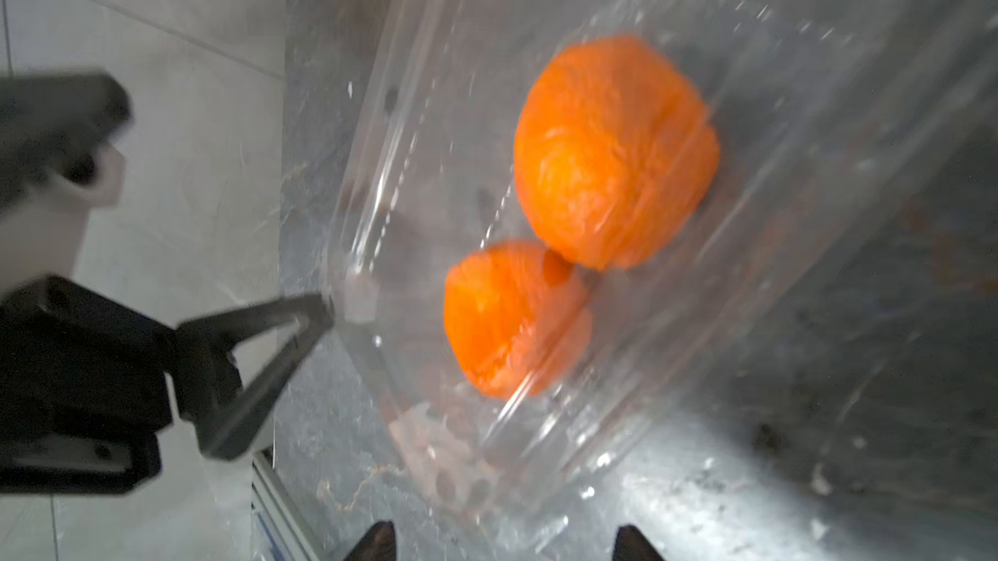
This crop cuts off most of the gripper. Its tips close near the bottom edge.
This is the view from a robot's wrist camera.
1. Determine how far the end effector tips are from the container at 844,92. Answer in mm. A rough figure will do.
142 millimeters.
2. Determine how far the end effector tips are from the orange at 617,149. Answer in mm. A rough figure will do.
100 millimeters.
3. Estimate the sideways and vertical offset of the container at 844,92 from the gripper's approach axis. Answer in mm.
Right by 89 millimeters / up by 97 millimeters.
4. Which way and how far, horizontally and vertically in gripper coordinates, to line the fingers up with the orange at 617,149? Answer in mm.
Right by 28 millimeters / up by 84 millimeters.
